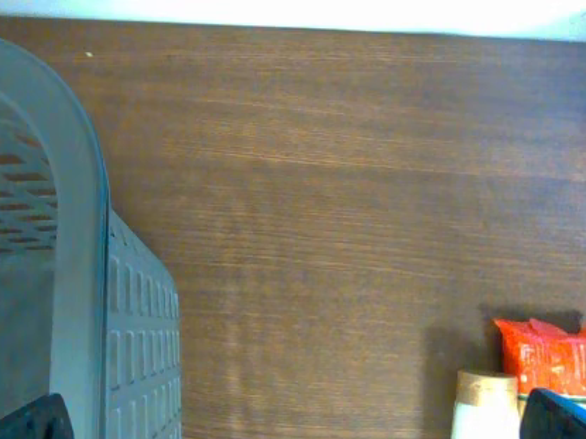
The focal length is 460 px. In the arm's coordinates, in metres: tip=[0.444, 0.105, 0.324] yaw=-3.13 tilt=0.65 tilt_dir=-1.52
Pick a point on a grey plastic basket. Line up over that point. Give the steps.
Grey plastic basket: pixel (13, 301)
Spot straight below the gripper: (307, 361)
Offset right in the picture: about -0.278 m
Offset up in the picture: about 0.051 m
Picture right, in the arm's axes = (cos(yaw), sin(yaw)) = (cos(-3.13), sin(-3.13)) = (-1.000, -0.012)
Picture up, in the arm's axes = (-sin(yaw), cos(yaw)) = (0.012, -1.000)
Move = offset right * picture right + offset up * picture up = -0.278 * (-1.000, -0.012) + 0.051 * (0.012, -1.000) = (0.279, -0.048) m
Goal = tip + move = (0.444, 0.105) + (0.279, -0.048) = (0.723, 0.057) m
Distance to move = sqrt(0.279^2 + (-0.048)^2) = 0.283 m
Lined up before the move (within 0.02 m)? 0.283 >= 0.02, so no
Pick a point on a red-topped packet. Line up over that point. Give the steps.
Red-topped packet: pixel (549, 357)
Spot straight below the gripper: (307, 361)
Offset right in the picture: about 0.203 m
Offset up in the picture: about 0.006 m
Picture right, in the arm's axes = (cos(yaw), sin(yaw)) = (cos(-3.13), sin(-3.13)) = (-1.000, -0.012)
Picture up, in the arm's axes = (-sin(yaw), cos(yaw)) = (0.012, -1.000)
Move = offset right * picture right + offset up * picture up = 0.203 * (-1.000, -0.012) + 0.006 * (0.012, -1.000) = (-0.203, -0.008) m
Goal = tip + move = (0.444, 0.105) + (-0.203, -0.008) = (0.241, 0.097) m
Distance to move = sqrt((-0.203)^2 + (-0.008)^2) = 0.203 m
Lined up before the move (within 0.02 m)? 0.203 >= 0.02, so no
